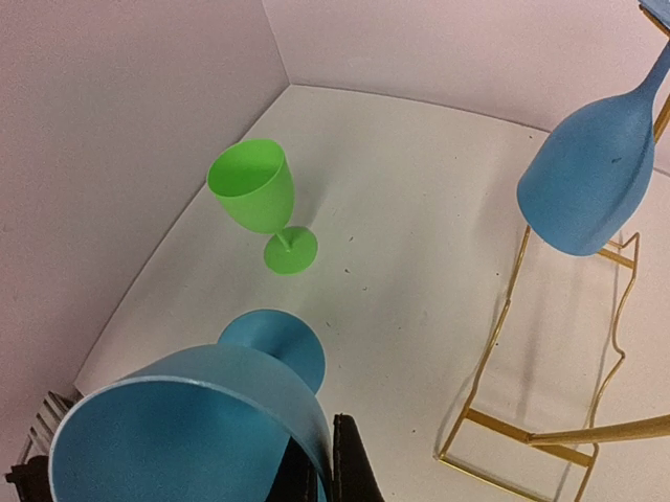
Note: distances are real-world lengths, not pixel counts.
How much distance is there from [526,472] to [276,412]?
357 millimetres

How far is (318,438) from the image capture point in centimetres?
7.9

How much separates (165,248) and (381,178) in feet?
1.168

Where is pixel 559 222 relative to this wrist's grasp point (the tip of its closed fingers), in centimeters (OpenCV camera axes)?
(15.1, -7.1, 10.7)

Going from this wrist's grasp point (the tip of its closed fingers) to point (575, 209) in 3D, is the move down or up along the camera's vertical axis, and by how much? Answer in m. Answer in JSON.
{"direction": "up", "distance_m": 0.078}

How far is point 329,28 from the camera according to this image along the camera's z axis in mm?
564

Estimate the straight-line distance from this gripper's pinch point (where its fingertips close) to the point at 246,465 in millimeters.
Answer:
68

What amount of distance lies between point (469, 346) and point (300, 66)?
0.608 m

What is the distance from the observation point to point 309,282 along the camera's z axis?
0.456 meters

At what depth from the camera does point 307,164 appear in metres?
0.568

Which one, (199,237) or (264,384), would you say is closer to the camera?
(264,384)

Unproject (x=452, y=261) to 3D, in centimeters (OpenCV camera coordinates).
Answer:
(15.4, 1.3, 42.8)

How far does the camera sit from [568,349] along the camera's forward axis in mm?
337

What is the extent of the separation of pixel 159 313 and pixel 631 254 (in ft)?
2.206

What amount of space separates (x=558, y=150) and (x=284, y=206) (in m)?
0.267

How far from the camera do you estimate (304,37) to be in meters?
0.602

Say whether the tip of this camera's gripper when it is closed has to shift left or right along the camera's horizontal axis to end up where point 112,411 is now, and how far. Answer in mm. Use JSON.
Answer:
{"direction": "left", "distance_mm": 71}

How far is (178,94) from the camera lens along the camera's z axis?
0.490 metres

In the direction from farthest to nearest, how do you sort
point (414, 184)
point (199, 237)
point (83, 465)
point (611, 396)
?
1. point (199, 237)
2. point (414, 184)
3. point (611, 396)
4. point (83, 465)

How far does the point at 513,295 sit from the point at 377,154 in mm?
297

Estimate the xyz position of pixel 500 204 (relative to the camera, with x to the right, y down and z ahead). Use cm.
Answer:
(23.8, -6.5, 45.5)

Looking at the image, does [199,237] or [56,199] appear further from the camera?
[199,237]

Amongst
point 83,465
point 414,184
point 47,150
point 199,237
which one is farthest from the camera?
point 199,237

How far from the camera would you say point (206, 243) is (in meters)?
0.527

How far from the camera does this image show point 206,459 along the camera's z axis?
0.131 m

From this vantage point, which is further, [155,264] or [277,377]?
[155,264]

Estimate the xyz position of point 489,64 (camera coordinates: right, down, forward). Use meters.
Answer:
(0.259, -0.301, 0.485)
